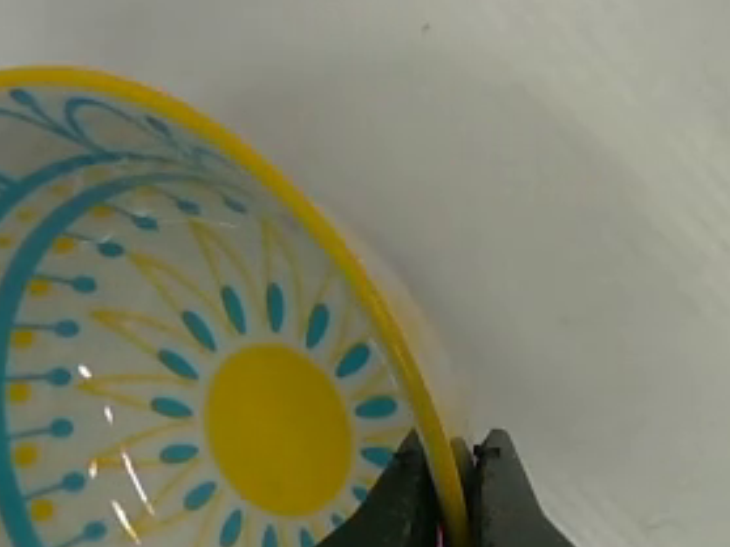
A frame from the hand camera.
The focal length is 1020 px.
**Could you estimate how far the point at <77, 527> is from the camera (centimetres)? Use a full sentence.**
The distance from the camera to the point at <77, 527> is 19.5 centimetres.

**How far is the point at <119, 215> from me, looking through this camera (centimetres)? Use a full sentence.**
From where the picture was taken, the point at <119, 215> is about 18.9 centimetres away.

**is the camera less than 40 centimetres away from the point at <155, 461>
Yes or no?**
Yes

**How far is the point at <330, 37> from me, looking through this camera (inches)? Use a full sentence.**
In this image, the depth of the point at <330, 37> is roughly 8.6 inches.

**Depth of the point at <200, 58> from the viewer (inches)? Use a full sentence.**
Seen from the camera, the point at <200, 58> lies at a depth of 8.8 inches.

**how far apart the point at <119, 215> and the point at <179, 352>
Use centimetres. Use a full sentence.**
The point at <119, 215> and the point at <179, 352> are 2.7 centimetres apart.

